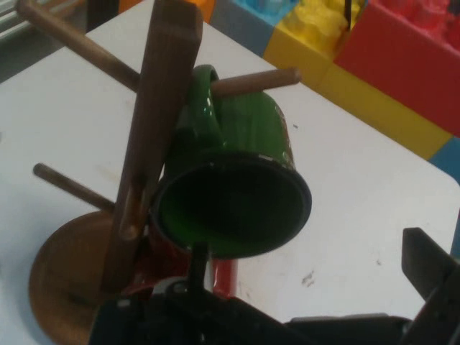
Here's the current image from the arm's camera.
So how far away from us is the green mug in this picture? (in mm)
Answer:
The green mug appears at a camera distance of 299 mm.
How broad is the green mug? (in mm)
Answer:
The breadth of the green mug is about 80 mm.
